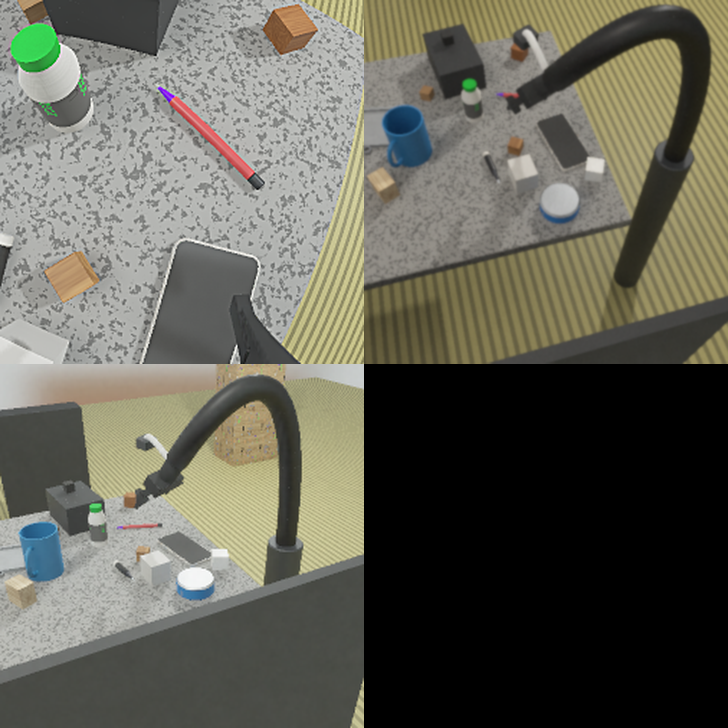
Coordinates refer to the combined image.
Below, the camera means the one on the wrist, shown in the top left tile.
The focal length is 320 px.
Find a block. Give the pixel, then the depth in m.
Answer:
[71, 276], 0.217 m

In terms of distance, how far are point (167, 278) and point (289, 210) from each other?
0.411ft

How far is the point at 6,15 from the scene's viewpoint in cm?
28.5

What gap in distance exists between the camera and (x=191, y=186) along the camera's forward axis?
270 millimetres

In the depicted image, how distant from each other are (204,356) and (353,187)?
3.362 ft

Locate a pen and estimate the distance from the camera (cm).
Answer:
(212, 138), 27.1 cm

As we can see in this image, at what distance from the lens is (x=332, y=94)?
307mm

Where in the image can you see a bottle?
(52, 78)

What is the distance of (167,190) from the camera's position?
26.7 cm

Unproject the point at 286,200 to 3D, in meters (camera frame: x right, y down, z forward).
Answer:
(0.096, 0.016, 0.278)

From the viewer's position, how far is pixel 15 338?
18.9cm

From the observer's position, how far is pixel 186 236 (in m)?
0.262

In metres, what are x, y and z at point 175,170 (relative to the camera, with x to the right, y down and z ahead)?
(-0.006, -0.010, 0.271)

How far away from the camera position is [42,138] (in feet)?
0.864

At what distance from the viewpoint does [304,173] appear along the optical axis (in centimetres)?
28.5

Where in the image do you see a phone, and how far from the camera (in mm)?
(193, 331), 239 mm
